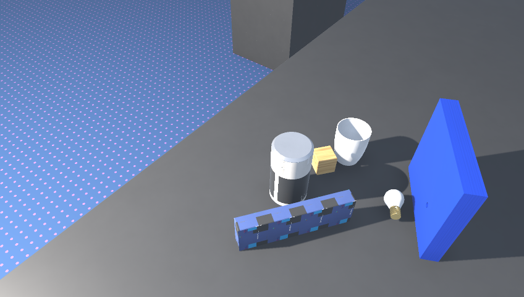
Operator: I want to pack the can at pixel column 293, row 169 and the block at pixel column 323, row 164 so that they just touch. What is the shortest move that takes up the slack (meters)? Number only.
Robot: 0.037
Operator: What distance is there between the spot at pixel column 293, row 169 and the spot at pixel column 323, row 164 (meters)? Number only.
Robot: 0.127
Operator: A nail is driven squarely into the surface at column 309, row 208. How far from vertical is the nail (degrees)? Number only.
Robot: 1
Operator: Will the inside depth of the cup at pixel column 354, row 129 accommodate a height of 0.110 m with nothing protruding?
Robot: no
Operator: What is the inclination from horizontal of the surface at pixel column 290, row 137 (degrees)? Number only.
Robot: 0
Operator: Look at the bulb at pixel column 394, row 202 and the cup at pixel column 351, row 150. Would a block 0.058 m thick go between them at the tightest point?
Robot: yes
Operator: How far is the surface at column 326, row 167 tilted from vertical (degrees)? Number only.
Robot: 0
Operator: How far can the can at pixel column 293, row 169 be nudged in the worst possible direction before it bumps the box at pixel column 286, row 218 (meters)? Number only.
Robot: 0.028
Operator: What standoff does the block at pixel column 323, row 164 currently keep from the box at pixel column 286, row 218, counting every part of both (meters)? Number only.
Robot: 0.085
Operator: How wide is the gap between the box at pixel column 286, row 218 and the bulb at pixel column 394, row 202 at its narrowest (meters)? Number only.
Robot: 0.065
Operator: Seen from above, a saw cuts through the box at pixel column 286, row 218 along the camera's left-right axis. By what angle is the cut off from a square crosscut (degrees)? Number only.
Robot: 72
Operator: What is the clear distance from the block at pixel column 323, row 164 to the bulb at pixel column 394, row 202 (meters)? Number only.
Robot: 0.100
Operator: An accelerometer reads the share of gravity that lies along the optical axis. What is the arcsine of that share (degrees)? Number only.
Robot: 46
